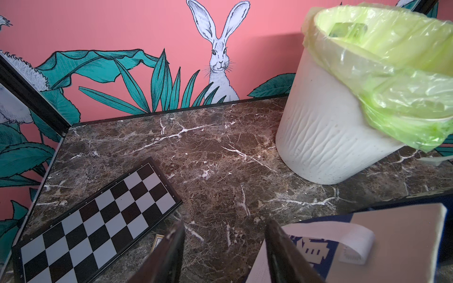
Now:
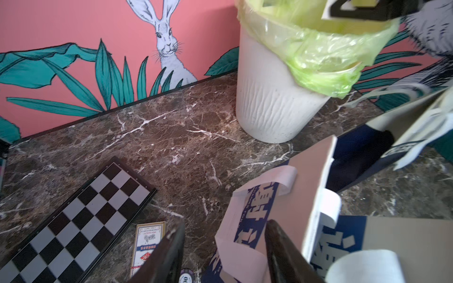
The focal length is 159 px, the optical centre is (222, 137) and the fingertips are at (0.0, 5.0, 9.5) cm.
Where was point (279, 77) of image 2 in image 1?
[345, 113]
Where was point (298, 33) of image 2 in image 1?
[386, 68]
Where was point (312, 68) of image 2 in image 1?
[395, 109]
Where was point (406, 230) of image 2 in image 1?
out of view
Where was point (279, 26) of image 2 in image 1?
[360, 57]
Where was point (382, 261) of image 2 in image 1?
out of view
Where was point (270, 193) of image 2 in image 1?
[323, 251]
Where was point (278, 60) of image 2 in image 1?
[348, 94]
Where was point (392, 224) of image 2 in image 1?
out of view
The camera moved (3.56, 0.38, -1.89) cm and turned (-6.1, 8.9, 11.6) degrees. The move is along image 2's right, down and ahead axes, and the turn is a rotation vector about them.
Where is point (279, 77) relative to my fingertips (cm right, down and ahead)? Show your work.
In image 1: (345, 113)
Lens distortion: small
Corrected for the turn = (345, 113) rotated by (6.1, -8.9, -11.6) degrees = (304, 78)
Disparity in x = 304 - 279 = 25 px
Pixels from centre = 304 - 222 = 82 px
Depth = (focal length · move right - pixels from centre · move ahead) / disparity = (159 · 3.56 - 82 · (-1.89)) / 25 = (566.04 - (-154.98)) / 25 = 721.02 / 25 = 28.8 cm
Right of the camera ≈ 10.4 cm
Down from the camera ≈ -10.1 cm
Offset = (right, down, depth) - fingertips = (10.4, -10.1, 28.8) - (0.0, 5.0, 9.5) = (10.4, -15.1, 19.3) cm
Would the fingertips close on that exact spot? no
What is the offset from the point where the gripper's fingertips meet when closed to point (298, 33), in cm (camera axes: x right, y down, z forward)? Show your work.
In image 1: (386, 68)
Lens distortion: small
Corrected for the turn = (386, 68) rotated by (6.1, -8.9, -11.6) degrees = (333, 30)
Disparity in x = 333 - 298 = 35 px
Pixels from centre = 333 - 222 = 111 px
Depth = (focal length · move right - pixels from centre · move ahead) / disparity = (159 · 3.56 - 111 · (-1.89)) / 35 = (566.04 - (-209.79)) / 35 = 775.83 / 35 = 22.2 cm
Right of the camera ≈ 10.6 cm
Down from the camera ≈ -13.6 cm
Offset = (right, down, depth) - fingertips = (10.6, -13.6, 22.2) - (0.0, 5.0, 9.5) = (10.6, -18.6, 12.7) cm
Would the fingertips close on that exact spot? no
